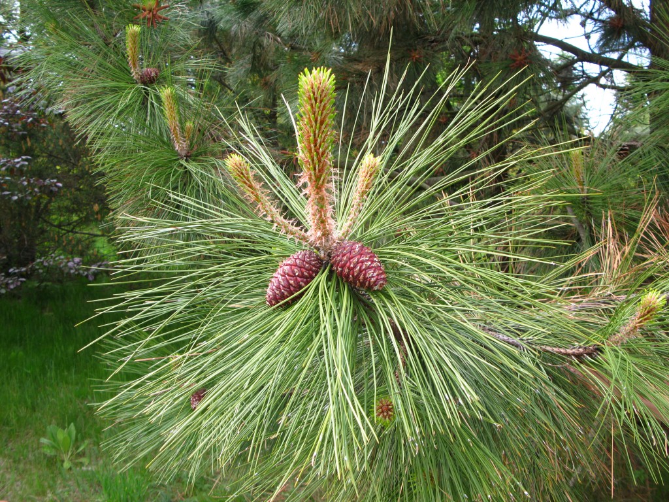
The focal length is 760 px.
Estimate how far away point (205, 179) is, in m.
1.962
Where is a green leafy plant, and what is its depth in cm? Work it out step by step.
Position in the image: (63, 445)
Opposite edges: (46, 429), (85, 465)
Size in the image = √((85 - 46)² + (465 - 429)²) = 53 px
Physical size ≈ 22.0 cm
Distance = focal length · physical size / size in the image = 760 · 22.0 / 53 = 315.5 cm
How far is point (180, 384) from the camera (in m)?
1.351
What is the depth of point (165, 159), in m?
1.989
